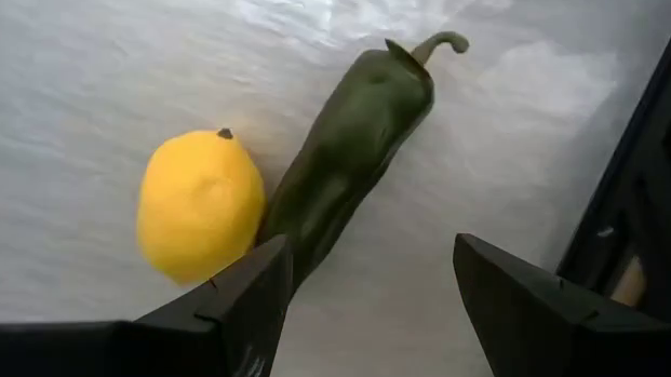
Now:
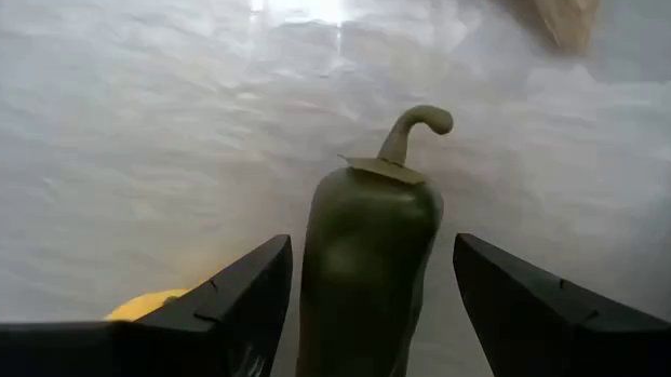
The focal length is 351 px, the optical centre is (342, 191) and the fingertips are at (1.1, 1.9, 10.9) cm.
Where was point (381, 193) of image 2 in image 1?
[404, 68]
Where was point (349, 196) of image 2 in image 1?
[384, 61]
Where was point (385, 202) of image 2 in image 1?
[404, 74]
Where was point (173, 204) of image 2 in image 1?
[219, 72]
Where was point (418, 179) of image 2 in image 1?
[429, 73]
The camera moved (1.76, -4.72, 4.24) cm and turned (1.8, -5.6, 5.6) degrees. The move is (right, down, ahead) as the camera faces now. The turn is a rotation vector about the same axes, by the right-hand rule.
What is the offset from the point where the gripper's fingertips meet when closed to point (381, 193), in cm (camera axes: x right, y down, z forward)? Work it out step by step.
Match in image 1: (404, 68)
Lens distortion: small
With the camera's turn undone = (404, 68) rotated by (-1.8, 5.6, -5.6) degrees = (427, 71)
Parallax in y = 71 - 193 = -122 px
Pixels from centre = 71 - 191 = -120 px
Depth = (focal length · move down - pixels from centre · move ahead) / parallax = (351 · (-4.72) - (-120) · 4.24) / (-122) = (-1656.72 - (-508.8)) / (-122) = -1147.92 / (-122) = 9.4 cm
Right of the camera = (x - centre x) · depth / focal length = (381 - 342) · 9.4 / 351 = 1.0 cm
Down from the camera = (y - centre y) · depth / focal length = (193 - 191) · 9.4 / 351 = 0.1 cm
From the fingertips = (right, down, depth) - fingertips = (1.0, 0.1, 9.4) - (1.1, 1.9, 10.9) = (-0.1, -1.8, -1.5) cm
Between the fingers? no
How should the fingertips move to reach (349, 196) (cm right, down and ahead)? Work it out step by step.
Match in image 1: (384, 61)
Lens distortion: small
With the camera's turn undone = (384, 61) rotated by (-1.8, 5.6, -5.6) degrees = (406, 66)
Parallax in y = 66 - 196 = -130 px
Pixels from centre = 66 - 191 = -125 px
Depth = (focal length · move down - pixels from centre · move ahead) / parallax = (351 · (-4.72) - (-125) · 4.24) / (-130) = (-1656.72 - (-530)) / (-130) = -1126.72 / (-130) = 8.7 cm
Right of the camera = (x - centre x) · depth / focal length = (349 - 342) · 8.7 / 351 = 0.2 cm
Down from the camera = (y - centre y) · depth / focal length = (196 - 191) · 8.7 / 351 = 0.1 cm
From the fingertips = (right, down, depth) - fingertips = (0.2, 0.1, 8.7) - (1.1, 1.9, 10.9) = (-0.9, -1.8, -2.2) cm
Between the fingers? no
